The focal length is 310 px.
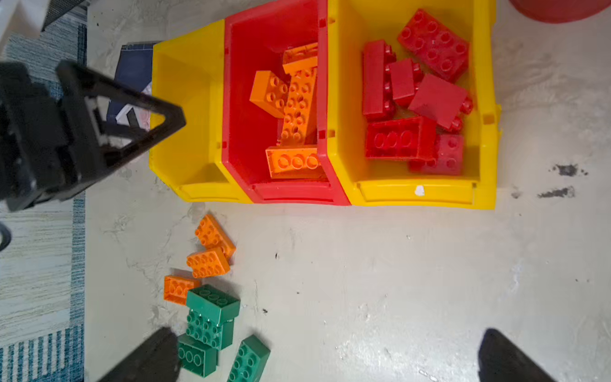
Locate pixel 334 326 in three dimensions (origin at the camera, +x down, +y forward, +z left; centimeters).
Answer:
(13.5, 33.5, -3.3)

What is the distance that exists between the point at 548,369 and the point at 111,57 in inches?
29.81

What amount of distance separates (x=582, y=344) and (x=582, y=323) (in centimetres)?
1.4

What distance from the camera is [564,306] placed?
8.90 inches

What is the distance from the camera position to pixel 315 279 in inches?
13.71

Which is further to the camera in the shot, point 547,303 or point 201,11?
point 201,11

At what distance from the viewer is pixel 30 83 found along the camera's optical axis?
0.176 meters

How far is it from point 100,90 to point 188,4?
35.6 cm

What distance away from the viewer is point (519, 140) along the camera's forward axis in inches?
9.50

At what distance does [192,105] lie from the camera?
16.61 inches

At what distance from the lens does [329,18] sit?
0.251 m

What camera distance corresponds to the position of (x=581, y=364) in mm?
220

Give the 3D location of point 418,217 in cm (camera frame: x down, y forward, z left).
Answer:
(2.3, 28.7, -10.8)

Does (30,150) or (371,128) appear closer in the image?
(30,150)

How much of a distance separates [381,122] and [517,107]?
11.3 centimetres

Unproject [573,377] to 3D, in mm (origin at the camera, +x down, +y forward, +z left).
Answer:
(132, 223, -203)

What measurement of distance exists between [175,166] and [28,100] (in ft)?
0.769

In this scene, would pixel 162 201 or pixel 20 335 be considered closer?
pixel 162 201

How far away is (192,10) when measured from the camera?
47.4 centimetres

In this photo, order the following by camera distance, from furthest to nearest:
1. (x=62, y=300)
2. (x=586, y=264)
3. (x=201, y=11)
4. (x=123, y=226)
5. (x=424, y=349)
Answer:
(x=62, y=300) > (x=123, y=226) > (x=201, y=11) > (x=424, y=349) > (x=586, y=264)

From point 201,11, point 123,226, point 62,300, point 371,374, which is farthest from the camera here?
point 62,300

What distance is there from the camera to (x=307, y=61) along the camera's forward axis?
1.006 feet

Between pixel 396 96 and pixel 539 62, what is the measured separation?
11.6 cm
